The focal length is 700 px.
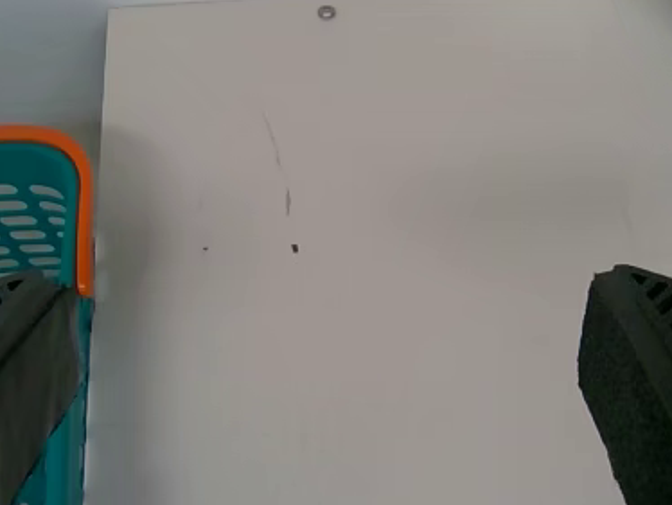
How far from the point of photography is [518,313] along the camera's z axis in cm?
44.5

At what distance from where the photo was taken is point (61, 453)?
0.354m

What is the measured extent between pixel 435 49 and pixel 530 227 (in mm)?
164

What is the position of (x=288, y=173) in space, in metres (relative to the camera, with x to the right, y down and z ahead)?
(-0.032, -0.055, 0.487)

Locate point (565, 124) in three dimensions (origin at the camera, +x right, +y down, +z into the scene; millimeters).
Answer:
(170, -95, 508)

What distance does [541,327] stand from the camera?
0.441m

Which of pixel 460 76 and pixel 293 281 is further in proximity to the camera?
pixel 460 76

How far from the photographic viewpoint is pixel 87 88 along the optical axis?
0.629 metres

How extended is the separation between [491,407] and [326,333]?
110mm

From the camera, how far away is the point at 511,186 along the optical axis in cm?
48.6

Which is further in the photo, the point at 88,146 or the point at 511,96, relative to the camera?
the point at 88,146

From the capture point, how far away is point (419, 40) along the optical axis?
21.24 inches

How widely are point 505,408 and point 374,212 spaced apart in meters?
0.153

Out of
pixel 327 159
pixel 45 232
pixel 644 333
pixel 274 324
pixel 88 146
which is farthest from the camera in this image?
pixel 88 146

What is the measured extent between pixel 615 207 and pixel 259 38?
293mm

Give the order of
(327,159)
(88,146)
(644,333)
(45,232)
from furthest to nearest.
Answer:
(88,146) > (45,232) > (327,159) > (644,333)

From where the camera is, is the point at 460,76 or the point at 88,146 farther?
the point at 88,146

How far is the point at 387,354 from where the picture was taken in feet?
1.422

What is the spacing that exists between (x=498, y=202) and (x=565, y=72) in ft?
0.435

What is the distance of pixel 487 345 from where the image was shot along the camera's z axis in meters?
0.436

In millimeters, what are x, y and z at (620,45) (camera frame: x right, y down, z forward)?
(228, -165, 542)

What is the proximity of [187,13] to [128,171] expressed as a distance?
0.146 m

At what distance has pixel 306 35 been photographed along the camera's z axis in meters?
0.540
